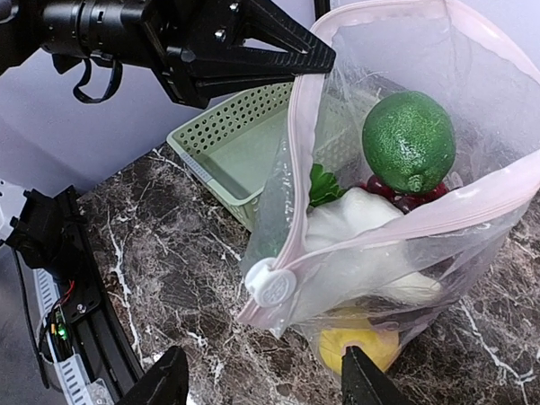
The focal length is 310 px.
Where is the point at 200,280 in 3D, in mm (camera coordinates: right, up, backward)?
(-92, -103, -393)

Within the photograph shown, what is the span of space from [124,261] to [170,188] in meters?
0.151

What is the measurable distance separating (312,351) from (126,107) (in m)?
0.540

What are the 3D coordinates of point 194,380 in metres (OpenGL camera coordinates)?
(-0.087, -0.206, -0.308)

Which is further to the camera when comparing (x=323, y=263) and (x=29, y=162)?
(x=29, y=162)

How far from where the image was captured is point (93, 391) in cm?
29.6

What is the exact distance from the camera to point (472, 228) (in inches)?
3.58

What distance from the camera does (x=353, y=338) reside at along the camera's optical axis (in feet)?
0.811

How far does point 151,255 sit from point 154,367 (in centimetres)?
38.1

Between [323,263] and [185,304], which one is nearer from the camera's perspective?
[323,263]

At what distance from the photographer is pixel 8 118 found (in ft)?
1.299

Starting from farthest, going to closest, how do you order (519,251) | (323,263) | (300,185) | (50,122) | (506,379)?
1. (50,122)
2. (519,251)
3. (506,379)
4. (300,185)
5. (323,263)

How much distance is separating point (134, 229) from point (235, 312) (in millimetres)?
225

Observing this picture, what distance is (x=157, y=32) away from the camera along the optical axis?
131 millimetres

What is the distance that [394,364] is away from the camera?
29.2cm

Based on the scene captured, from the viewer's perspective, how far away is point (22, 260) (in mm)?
448

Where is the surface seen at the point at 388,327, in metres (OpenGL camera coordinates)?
(0.105, -0.110, -0.243)

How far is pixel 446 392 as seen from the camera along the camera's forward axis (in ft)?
0.846

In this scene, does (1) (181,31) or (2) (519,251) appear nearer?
(1) (181,31)

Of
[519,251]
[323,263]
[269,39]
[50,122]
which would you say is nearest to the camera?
[323,263]

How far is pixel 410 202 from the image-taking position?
203 millimetres

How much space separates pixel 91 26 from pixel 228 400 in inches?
14.30

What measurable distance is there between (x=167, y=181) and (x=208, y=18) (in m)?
0.414
